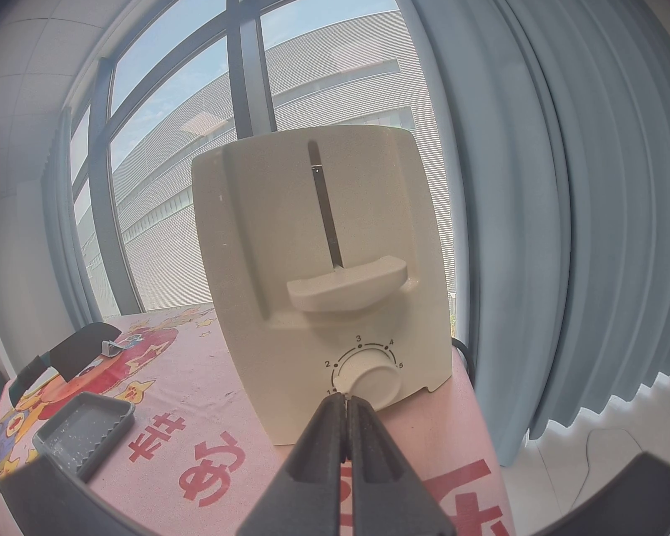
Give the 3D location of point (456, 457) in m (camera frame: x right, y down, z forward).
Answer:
(0.054, 0.084, 0.066)

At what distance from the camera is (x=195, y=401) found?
0.466 ft

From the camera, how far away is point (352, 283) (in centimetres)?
7.8

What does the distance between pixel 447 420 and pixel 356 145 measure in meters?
0.143

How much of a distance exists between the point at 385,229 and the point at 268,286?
56 mm

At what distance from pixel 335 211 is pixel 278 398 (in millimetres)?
89

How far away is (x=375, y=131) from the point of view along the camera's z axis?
91mm

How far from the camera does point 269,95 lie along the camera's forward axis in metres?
0.612

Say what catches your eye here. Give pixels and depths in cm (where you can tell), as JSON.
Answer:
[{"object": "blue curtain", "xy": [582, 217]}, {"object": "dial", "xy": [368, 379], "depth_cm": 8.3}, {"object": "lever", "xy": [347, 284], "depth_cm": 7.8}]

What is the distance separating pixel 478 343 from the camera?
0.420m

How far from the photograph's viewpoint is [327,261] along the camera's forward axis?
0.090m

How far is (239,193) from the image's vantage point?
80 millimetres

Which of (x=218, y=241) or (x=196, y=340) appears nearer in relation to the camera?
(x=218, y=241)

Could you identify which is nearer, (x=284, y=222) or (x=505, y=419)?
(x=284, y=222)

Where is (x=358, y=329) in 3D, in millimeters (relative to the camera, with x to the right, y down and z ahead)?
(10, 27, 92)

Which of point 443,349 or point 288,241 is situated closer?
point 288,241

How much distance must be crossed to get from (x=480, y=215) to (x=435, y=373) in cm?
38.3

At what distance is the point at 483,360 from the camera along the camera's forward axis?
41.4 centimetres
